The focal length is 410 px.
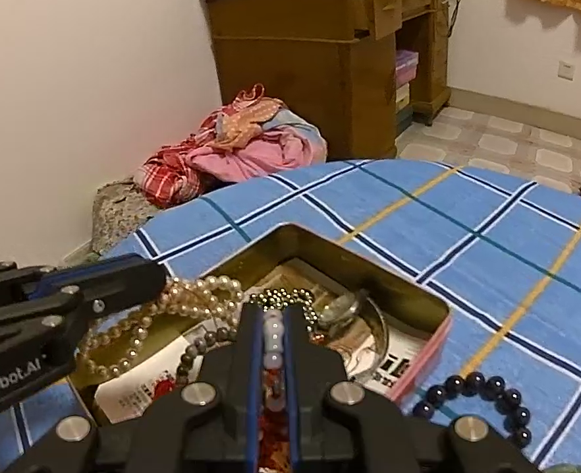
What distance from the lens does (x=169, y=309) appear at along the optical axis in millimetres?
184

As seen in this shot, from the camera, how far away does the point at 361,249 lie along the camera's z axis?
0.341 metres

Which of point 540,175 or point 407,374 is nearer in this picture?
point 407,374

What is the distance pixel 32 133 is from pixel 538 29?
219.4 cm

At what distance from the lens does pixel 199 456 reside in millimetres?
68

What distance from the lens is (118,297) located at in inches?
5.86

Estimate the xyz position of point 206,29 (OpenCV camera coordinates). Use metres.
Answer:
(-0.296, -0.741, 1.295)

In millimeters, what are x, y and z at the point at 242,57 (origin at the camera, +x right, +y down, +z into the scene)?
(-164, -623, 1305)

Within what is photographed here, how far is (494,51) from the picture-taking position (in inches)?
69.70

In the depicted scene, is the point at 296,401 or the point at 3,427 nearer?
the point at 296,401

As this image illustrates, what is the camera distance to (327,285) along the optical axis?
12.13 inches

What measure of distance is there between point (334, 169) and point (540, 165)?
1.568m

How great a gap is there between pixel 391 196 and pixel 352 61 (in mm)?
849

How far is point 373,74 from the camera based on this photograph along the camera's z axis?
120.7 cm

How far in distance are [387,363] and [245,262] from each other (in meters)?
0.124

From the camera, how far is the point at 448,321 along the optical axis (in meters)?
0.221

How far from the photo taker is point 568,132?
5.689ft

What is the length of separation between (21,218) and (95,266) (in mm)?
1078

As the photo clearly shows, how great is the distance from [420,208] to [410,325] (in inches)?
5.55

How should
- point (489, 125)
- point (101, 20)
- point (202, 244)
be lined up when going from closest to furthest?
point (202, 244) → point (101, 20) → point (489, 125)

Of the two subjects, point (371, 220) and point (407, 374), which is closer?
point (407, 374)

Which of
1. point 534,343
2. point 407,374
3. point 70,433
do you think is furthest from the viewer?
point 534,343

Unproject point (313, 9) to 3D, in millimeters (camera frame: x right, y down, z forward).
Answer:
(76, -658, 1048)
